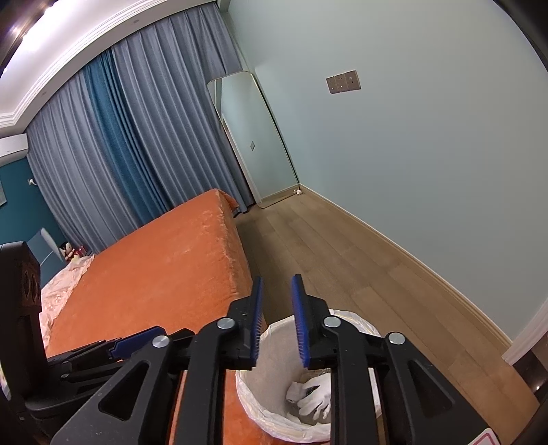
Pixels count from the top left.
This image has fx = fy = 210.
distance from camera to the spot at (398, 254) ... 1.00 m
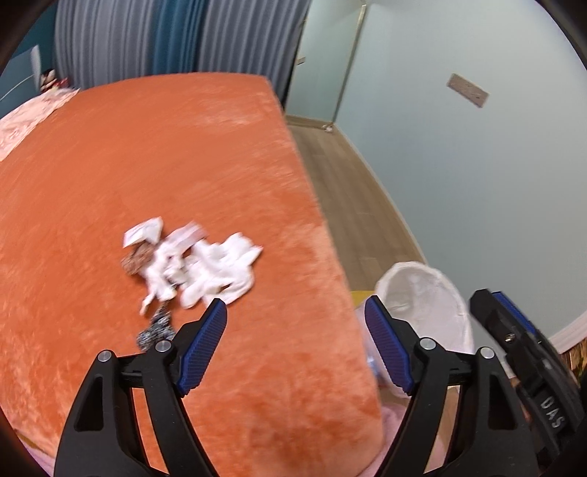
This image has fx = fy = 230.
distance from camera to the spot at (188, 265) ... 0.31 m
